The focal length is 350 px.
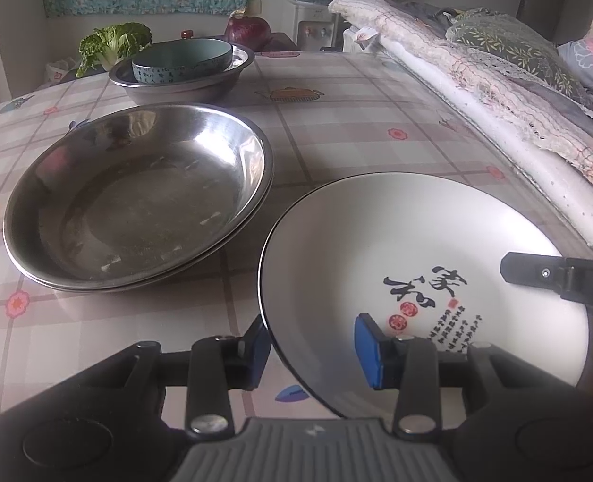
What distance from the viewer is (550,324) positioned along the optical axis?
14.9 cm

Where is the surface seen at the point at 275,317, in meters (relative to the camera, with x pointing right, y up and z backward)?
(-0.009, -0.032, -0.148)

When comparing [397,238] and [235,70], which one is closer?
[397,238]

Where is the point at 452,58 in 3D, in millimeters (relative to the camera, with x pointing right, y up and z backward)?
(227, 271, -431)

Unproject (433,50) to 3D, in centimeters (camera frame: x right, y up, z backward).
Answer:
(21.1, 29.8, -45.9)

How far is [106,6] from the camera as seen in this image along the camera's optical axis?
142.0 centimetres

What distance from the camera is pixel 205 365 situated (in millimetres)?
84

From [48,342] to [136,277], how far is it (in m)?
0.078

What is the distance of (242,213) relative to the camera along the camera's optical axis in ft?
0.604

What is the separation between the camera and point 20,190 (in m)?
0.197

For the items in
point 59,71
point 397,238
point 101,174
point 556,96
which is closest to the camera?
point 397,238

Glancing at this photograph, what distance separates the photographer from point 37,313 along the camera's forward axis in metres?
0.170

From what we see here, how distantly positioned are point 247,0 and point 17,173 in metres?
1.931

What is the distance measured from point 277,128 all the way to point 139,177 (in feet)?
0.458

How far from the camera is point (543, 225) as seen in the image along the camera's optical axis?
10.17 inches

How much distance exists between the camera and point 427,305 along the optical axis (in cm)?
18.0

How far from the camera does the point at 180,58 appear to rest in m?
0.364

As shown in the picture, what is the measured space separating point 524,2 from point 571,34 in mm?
977

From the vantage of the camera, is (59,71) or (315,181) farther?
(59,71)

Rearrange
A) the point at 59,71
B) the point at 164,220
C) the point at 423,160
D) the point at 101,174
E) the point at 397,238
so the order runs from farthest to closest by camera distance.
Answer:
the point at 59,71 > the point at 423,160 > the point at 101,174 > the point at 164,220 > the point at 397,238

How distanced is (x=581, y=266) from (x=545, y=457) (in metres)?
0.133

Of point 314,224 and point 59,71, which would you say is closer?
point 314,224

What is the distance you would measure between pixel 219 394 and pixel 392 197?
0.568ft
